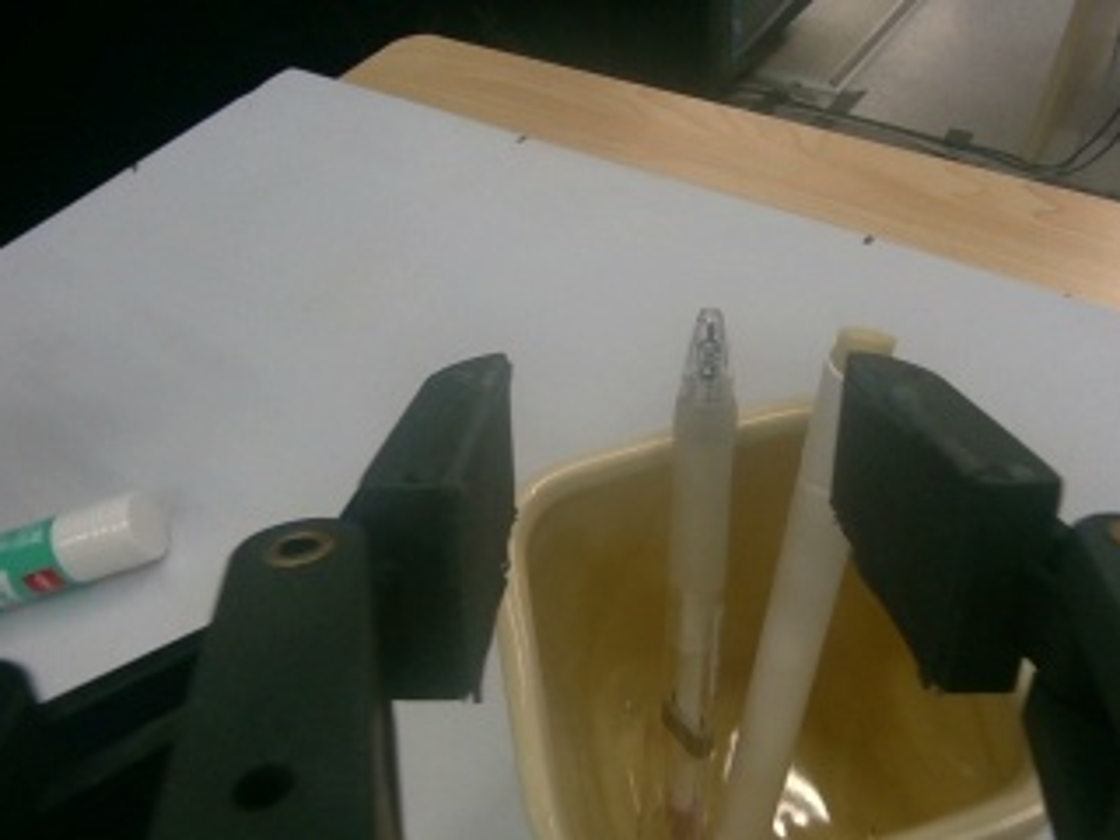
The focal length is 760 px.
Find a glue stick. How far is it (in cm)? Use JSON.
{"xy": [89, 544], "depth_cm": 25.3}
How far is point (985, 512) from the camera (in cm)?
7.3
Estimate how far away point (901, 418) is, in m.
0.09
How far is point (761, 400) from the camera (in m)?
0.29
